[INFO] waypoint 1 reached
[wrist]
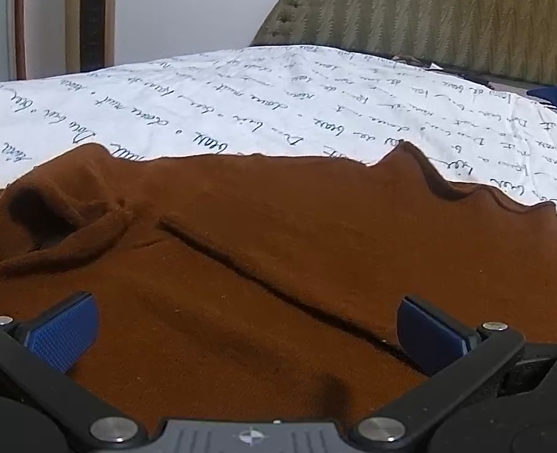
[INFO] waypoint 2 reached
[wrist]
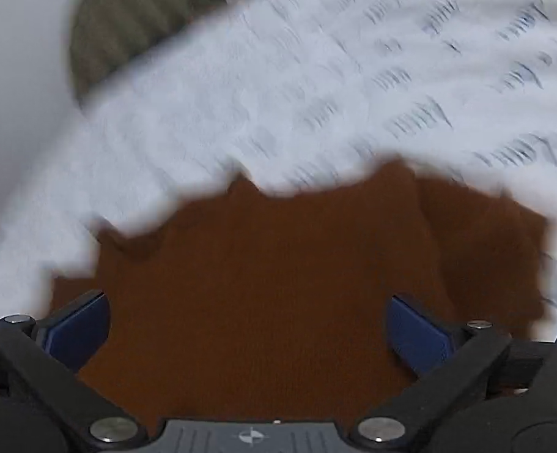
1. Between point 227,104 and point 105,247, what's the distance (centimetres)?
18.7 centimetres
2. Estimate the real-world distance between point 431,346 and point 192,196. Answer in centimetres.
26.2 centimetres
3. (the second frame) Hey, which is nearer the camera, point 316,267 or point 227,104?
point 316,267
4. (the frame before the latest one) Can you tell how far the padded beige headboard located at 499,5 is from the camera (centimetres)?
119.6 centimetres
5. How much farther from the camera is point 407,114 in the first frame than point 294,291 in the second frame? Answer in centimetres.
32.2 centimetres
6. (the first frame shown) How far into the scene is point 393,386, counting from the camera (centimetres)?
17.5 centimetres
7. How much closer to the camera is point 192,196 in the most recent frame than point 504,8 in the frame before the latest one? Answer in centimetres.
86.1 centimetres
